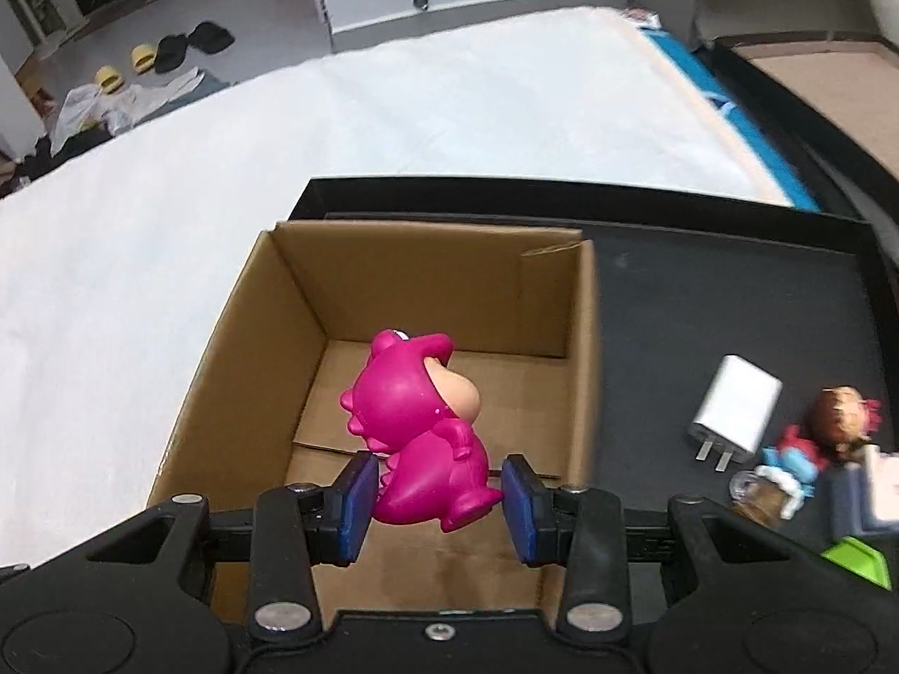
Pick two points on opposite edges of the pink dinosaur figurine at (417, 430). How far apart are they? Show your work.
True size ≈ 2.9 cm
Edges: (366, 447), (465, 415)
Size in the image = √((465 − 366)² + (447 − 415)²) = 104 px
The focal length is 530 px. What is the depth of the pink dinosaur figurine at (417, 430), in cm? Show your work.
Distance = focal length × true size / size in the image = 530 × 2.9 / 104 = 14.8 cm
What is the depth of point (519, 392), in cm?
27.6
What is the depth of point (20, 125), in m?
1.279
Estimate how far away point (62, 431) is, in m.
0.319
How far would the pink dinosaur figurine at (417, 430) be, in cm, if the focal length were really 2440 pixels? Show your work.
Distance = focal length × true size / size in the image = 2440 × 2.9 / 104 = 68.0 cm
